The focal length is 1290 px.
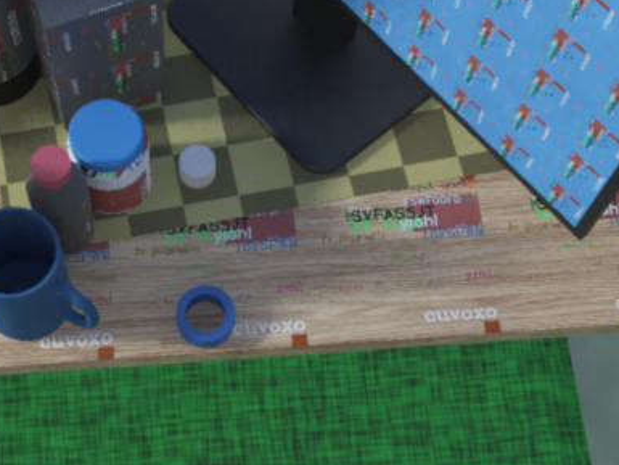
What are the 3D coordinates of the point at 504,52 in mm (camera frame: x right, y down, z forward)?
(132, -123, 893)

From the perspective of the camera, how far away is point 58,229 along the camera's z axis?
3.298 feet

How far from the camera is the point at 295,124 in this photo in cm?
110.6

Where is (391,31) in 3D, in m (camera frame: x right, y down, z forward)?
(0.063, -0.154, 1.000)

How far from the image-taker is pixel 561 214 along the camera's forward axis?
97.7 centimetres

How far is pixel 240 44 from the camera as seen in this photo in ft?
3.714

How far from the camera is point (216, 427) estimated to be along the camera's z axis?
1696 millimetres

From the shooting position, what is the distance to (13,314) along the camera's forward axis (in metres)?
0.965

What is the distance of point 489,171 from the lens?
1.115 meters

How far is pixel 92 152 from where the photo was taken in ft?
3.239

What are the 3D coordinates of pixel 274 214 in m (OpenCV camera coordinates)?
(-0.030, -0.015, 1.086)

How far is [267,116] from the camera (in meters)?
1.107
